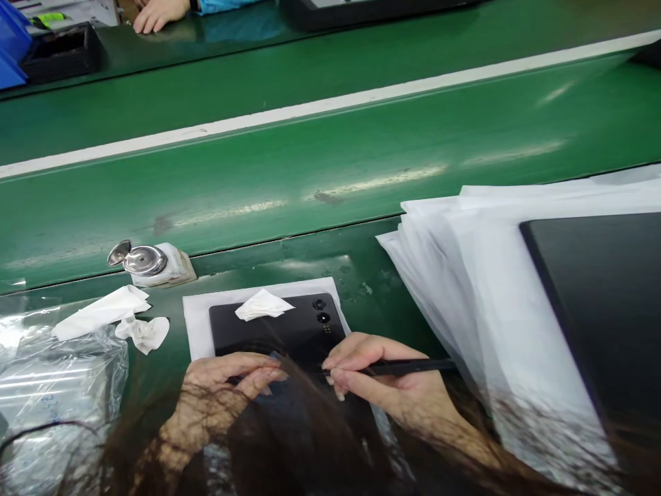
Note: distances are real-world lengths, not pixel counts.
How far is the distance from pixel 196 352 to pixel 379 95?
656 millimetres

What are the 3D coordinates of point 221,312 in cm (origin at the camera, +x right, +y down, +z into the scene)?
(-12.8, 10.8, 24.8)

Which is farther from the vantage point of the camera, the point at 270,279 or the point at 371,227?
the point at 371,227

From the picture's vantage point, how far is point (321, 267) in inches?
12.59

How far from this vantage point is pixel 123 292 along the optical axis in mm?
213

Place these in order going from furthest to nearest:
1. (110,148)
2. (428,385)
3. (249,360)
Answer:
(110,148) > (428,385) > (249,360)

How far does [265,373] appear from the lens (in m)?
0.21

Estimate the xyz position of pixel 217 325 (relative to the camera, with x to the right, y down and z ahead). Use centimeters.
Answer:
(-13.0, 12.8, 24.1)

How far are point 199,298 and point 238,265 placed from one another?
0.08 metres

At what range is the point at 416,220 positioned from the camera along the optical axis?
320 millimetres

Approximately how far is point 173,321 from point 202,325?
45 millimetres

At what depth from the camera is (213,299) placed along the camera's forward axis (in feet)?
0.82

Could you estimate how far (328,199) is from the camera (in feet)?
1.21

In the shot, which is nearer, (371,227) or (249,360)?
(249,360)

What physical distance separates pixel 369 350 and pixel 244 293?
0.470ft

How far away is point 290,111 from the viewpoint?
0.42 m

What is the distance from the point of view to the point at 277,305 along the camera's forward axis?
0.27m

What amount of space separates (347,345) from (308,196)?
10.51 inches

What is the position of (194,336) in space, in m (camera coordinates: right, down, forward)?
(-0.157, 0.147, 0.232)

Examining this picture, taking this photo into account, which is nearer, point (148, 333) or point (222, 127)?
point (148, 333)

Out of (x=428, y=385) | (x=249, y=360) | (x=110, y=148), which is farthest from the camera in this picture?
(x=110, y=148)

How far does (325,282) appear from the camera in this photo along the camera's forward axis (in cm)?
31.4

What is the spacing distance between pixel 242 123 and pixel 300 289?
1.340 feet
